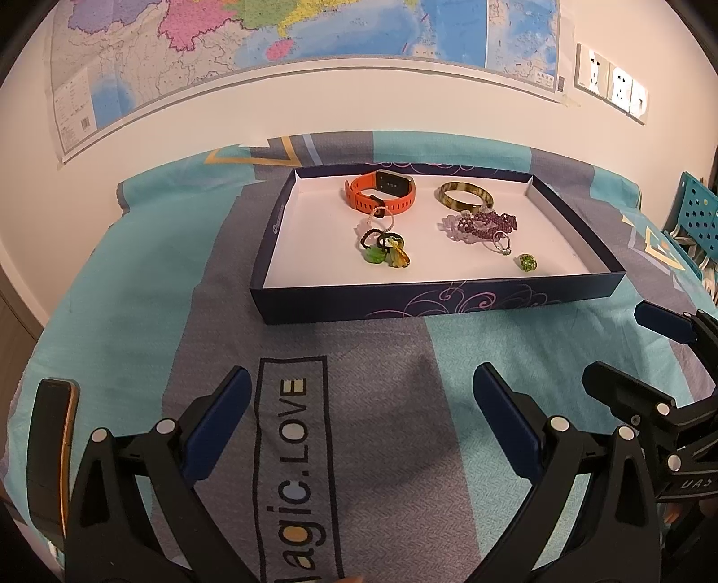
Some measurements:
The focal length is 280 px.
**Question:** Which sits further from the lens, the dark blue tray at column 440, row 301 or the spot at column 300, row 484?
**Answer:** The dark blue tray at column 440, row 301, I'd say.

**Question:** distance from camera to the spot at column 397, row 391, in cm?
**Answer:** Roughly 13.8 cm.

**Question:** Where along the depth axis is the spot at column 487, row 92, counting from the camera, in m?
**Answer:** 0.287 m from the camera.

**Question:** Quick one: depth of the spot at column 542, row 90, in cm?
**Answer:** The depth is 27.0 cm.

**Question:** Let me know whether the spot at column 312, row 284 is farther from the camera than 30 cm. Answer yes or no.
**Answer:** no

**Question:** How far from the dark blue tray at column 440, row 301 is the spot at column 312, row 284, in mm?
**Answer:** Looks like 88 mm.

